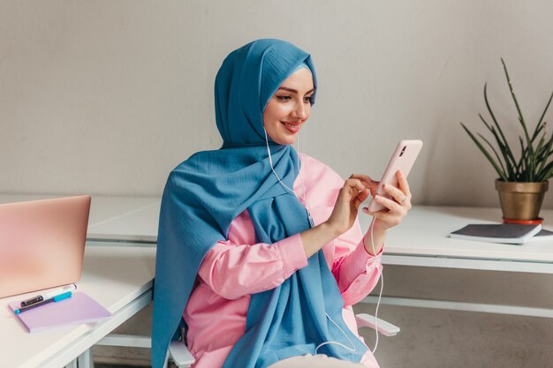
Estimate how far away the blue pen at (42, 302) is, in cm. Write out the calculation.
Edges: (13, 312), (72, 293)
Physical size across the line of sight ~ 13.9 cm
Size in the image = sqrt((72 - 13)**2 + (312 - 293)**2) = 62 px
Focal length ~ 610 px
Distance = focal length * physical size / size in the image = 610 * 13.9 / 62 = 136.8 cm
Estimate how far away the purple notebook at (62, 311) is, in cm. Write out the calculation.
Edges: (18, 319), (103, 306)
Physical size across the line of sight ~ 18.2 cm
Size in the image = sqrt((103 - 18)**2 + (319 - 306)**2) = 86 px
Distance = focal length * physical size / size in the image = 610 * 18.2 / 86 = 129.1 cm
